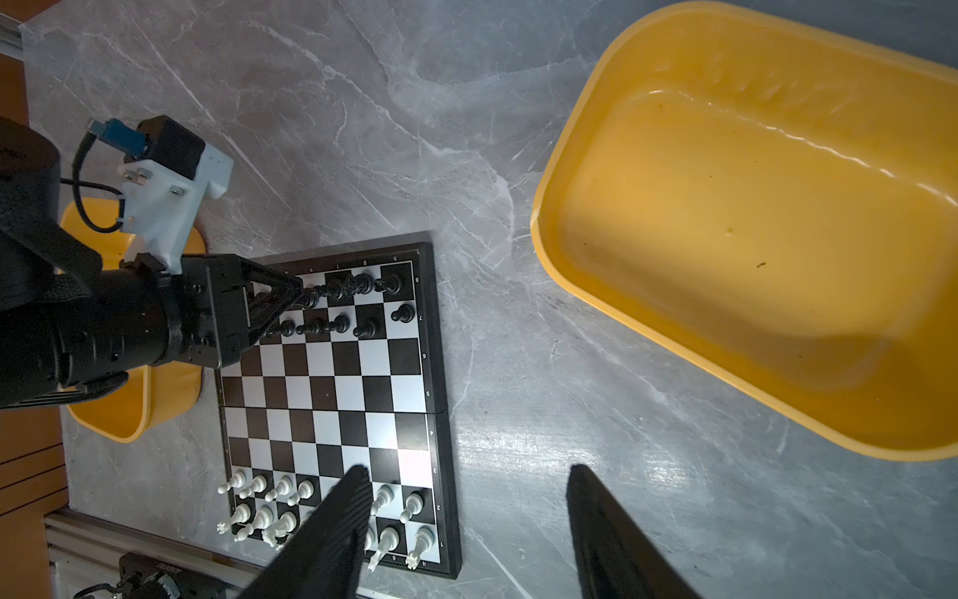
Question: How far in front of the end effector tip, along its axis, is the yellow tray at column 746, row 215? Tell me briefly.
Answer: 163 mm more.

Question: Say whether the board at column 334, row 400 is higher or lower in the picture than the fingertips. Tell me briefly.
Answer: The board at column 334, row 400 is higher in the picture.

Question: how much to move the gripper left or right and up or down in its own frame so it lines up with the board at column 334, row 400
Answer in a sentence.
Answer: The in-plane displacement from the gripper axis to the board at column 334, row 400 amounts to 129 mm to the left and 154 mm down.

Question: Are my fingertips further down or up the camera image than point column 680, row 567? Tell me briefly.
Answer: The fingertips are further up in the camera image.

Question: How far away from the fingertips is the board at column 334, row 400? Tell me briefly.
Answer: About 278 mm from the board.

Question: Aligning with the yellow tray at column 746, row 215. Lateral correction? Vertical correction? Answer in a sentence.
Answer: Translate 193 mm to the right and 27 mm up.

